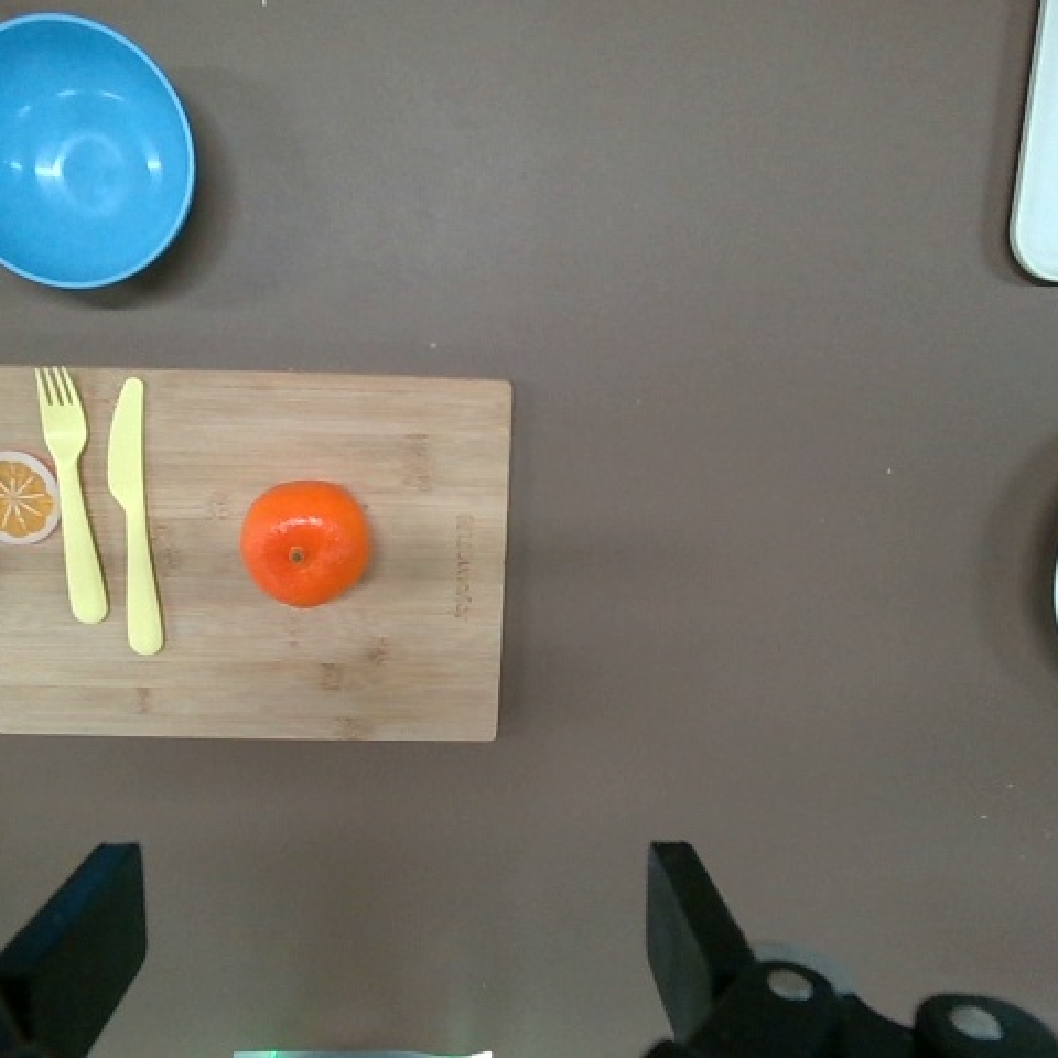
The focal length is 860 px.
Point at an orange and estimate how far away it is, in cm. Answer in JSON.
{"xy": [305, 538], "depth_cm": 47.9}
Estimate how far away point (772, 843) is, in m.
0.61
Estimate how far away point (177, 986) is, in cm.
61.5
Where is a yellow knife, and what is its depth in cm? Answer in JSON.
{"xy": [128, 419], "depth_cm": 51.3}
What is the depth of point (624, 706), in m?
0.58
